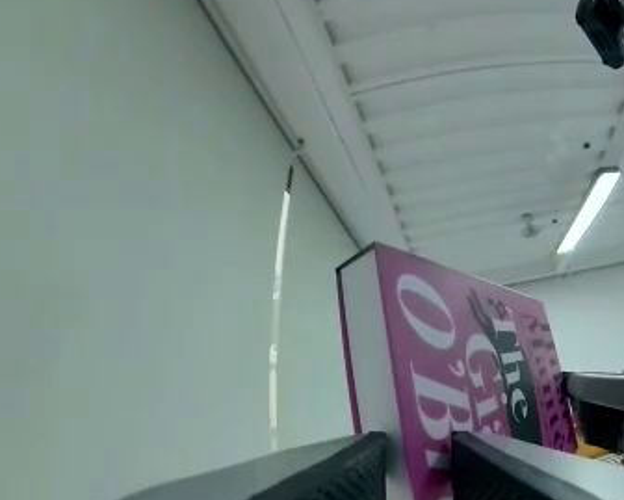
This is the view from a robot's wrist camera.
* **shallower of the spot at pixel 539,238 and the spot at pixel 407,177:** the spot at pixel 407,177
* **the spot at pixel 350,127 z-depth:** 1.49 m
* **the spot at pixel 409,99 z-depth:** 1.50 m
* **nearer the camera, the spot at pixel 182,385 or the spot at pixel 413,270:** the spot at pixel 413,270
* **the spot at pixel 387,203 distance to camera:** 2.11 m
